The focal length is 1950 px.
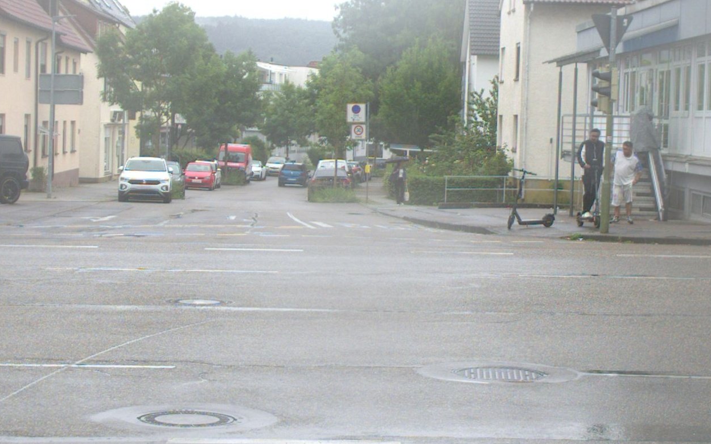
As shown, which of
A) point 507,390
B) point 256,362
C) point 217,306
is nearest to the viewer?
point 507,390

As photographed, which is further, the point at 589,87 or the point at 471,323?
the point at 589,87

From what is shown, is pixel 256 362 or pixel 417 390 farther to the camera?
pixel 256 362

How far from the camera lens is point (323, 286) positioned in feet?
76.8

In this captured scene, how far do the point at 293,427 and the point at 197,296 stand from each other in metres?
8.80

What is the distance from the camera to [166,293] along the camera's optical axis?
2203 cm

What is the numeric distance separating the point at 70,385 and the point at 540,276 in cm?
1082

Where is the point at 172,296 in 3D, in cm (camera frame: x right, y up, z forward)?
(-207, -83, 2189)

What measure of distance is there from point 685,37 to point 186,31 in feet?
119

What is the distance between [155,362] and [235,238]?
14.7 m

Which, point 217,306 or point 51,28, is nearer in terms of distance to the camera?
point 217,306

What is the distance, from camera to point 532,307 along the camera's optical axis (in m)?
21.5

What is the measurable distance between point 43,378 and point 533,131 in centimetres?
6290

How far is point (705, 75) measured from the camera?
1739 inches

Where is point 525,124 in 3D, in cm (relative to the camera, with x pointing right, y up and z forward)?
(682, 387, 7864)

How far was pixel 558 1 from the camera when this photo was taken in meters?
74.2

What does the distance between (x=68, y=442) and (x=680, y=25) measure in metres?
33.0

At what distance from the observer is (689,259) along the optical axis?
27853mm

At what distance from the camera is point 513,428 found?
13.4m

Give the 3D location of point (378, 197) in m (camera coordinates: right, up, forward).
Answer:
(0.92, 0.97, 77.80)

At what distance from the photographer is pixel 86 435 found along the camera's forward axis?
1288cm

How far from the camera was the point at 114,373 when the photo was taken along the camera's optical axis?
15.7m

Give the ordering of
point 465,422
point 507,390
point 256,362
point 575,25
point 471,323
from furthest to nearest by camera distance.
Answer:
point 575,25, point 471,323, point 256,362, point 507,390, point 465,422
